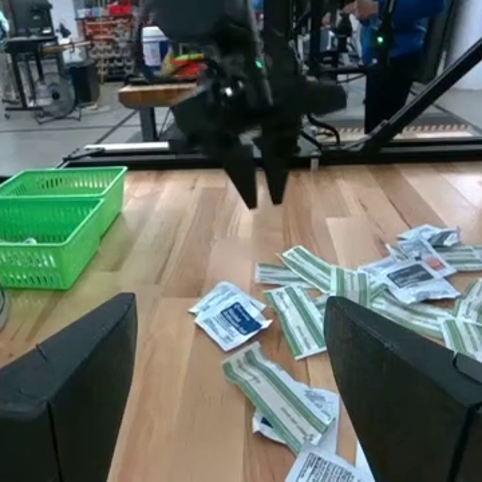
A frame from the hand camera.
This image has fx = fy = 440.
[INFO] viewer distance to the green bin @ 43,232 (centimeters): 52.7
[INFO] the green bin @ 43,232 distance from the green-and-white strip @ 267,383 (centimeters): 34.5
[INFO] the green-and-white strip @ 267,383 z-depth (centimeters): 30.3
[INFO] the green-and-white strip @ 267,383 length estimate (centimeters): 8.5
